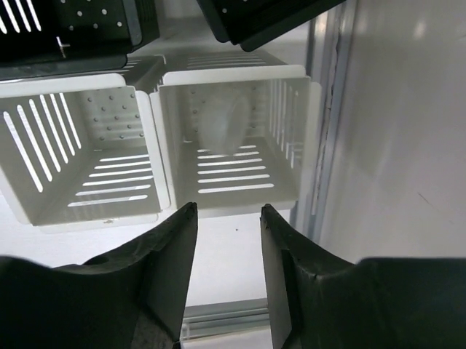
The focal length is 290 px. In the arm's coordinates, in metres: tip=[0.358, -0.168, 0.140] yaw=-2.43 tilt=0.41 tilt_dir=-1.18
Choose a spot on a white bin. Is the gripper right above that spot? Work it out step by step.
White bin: pixel (240, 196)
Where the gripper would land: (215, 135)
Gap right in the picture ~ 0.011 m
Gap up in the picture ~ -0.012 m
Picture right, in the arm's axes = (cos(yaw), sin(yaw)) = (cos(-2.43), sin(-2.43)) = (-0.757, -0.653)
Picture up, in the arm's axes = (-sin(yaw), cos(yaw)) = (0.653, -0.757)
Move = gap right * picture right + gap up * picture up = 0.011 * (-0.757, -0.653) + (-0.012) * (0.653, -0.757) = (-0.016, 0.002) m
New position = tip + move = (0.358, -0.168) + (-0.016, 0.002) = (0.342, -0.166) m
Length of the move = sqrt((-0.016)**2 + 0.002**2) = 0.016 m
Lined up (within 0.02 m)? 0.016 < 0.02, so yes
